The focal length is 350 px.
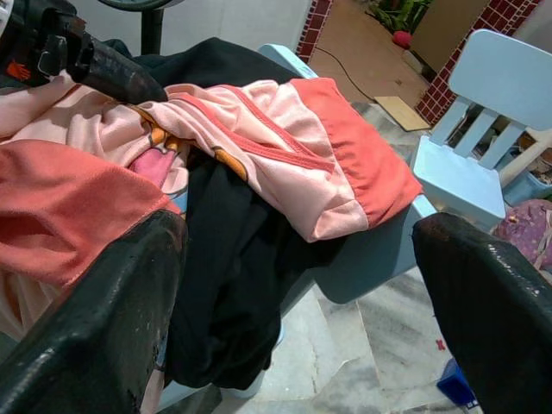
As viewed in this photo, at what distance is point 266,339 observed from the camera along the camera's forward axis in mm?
308

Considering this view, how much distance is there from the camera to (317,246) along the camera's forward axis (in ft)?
0.979

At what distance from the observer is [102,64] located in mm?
242

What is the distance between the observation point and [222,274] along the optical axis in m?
0.231

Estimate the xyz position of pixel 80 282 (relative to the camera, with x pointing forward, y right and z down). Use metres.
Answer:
(0.064, -0.036, 0.015)

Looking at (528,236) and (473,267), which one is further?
(528,236)

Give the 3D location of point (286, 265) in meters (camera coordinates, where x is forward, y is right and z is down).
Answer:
(0.285, 0.009, 0.050)

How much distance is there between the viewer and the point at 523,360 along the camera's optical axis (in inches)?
2.49

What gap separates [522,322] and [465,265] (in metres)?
0.017

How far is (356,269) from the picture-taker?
0.380m

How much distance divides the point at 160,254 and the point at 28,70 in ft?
0.732

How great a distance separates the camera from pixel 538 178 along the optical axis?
156.5 centimetres

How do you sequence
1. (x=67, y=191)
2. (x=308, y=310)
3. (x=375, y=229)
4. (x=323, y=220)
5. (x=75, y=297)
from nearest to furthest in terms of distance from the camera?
(x=75, y=297)
(x=67, y=191)
(x=323, y=220)
(x=375, y=229)
(x=308, y=310)

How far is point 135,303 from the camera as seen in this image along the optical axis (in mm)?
68

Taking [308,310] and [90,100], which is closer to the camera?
[90,100]

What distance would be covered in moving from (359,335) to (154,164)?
90.0 centimetres

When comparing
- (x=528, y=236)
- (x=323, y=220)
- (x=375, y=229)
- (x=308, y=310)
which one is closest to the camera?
(x=323, y=220)

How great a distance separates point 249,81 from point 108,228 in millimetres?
239

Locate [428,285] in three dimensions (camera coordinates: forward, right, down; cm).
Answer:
(9.5, 4.1, 2.2)

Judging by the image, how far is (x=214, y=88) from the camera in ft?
1.095

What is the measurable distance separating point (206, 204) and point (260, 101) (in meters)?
0.149

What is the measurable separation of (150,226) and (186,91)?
0.255 meters
